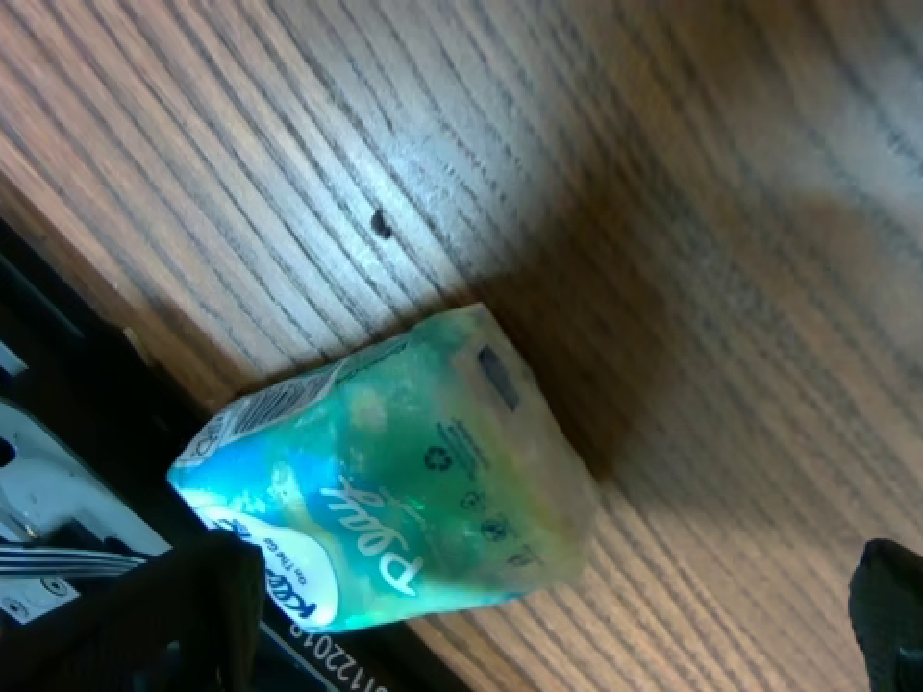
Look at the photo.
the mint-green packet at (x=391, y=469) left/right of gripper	left
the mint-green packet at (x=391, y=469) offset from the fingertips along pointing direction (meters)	0.014
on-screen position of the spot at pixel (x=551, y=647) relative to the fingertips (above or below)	below
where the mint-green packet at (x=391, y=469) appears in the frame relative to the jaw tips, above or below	above
